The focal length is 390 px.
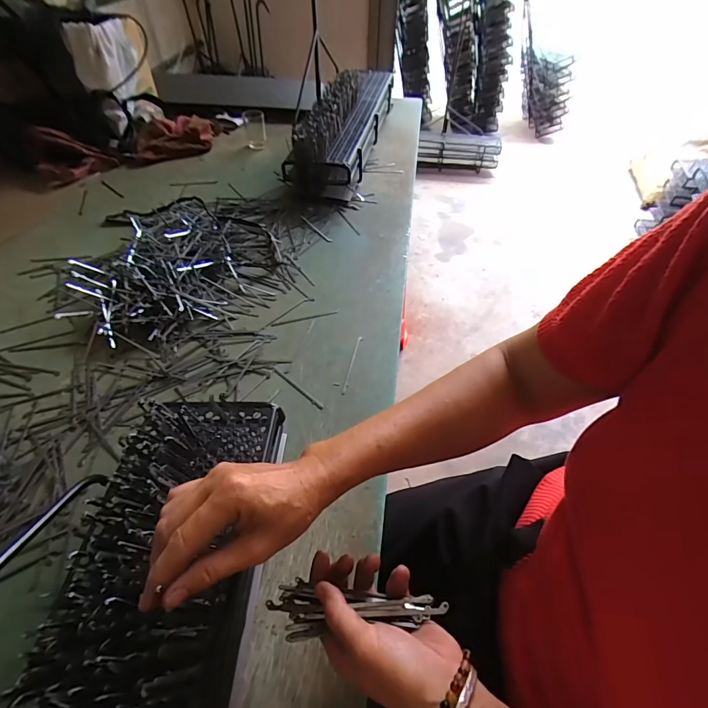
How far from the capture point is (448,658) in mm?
263

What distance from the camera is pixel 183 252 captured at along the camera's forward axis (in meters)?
0.675

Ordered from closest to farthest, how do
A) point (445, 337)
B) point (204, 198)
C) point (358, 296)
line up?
point (358, 296), point (204, 198), point (445, 337)

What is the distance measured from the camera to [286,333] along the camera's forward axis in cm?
61.4

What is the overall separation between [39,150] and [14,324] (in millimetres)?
587

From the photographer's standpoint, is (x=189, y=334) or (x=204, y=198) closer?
(x=189, y=334)

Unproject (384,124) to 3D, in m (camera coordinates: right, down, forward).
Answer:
(0.092, -0.686, 1.164)

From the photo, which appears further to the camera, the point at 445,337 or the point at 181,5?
the point at 181,5

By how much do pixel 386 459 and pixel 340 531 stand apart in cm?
15.4

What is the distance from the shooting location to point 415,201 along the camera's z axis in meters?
2.089

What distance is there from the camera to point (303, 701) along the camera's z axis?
0.332m

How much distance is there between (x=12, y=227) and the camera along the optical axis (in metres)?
0.805

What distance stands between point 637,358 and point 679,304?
0.144 ft

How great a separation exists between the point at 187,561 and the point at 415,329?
4.300ft

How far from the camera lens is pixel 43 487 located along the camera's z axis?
456 millimetres

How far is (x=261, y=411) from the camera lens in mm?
422

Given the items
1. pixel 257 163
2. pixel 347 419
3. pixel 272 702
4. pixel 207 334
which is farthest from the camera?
pixel 257 163

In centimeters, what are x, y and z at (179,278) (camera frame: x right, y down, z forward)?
(-28.4, -12.3, 63.3)

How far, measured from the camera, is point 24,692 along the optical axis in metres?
0.243

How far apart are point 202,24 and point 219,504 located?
2158mm

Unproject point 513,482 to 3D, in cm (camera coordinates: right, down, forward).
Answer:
(18.3, 14.7, 44.6)

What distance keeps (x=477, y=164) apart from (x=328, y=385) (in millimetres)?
2307
